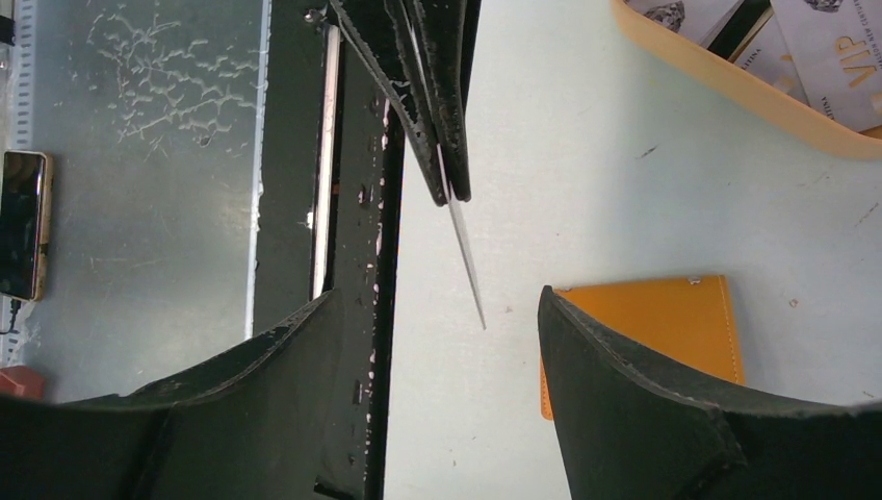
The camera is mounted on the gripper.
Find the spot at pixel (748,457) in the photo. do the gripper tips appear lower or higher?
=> higher
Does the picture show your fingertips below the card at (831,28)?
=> yes
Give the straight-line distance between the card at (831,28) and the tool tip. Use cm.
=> roughly 25.6 cm
